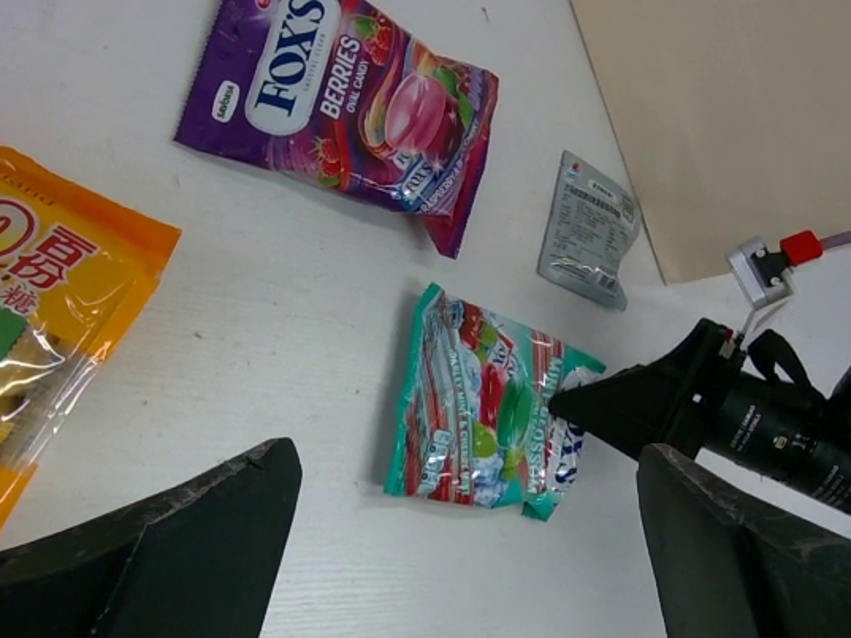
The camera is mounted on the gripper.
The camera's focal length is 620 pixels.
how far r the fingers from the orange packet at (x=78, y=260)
Looks like 193mm.
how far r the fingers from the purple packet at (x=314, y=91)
Roughly 279mm.
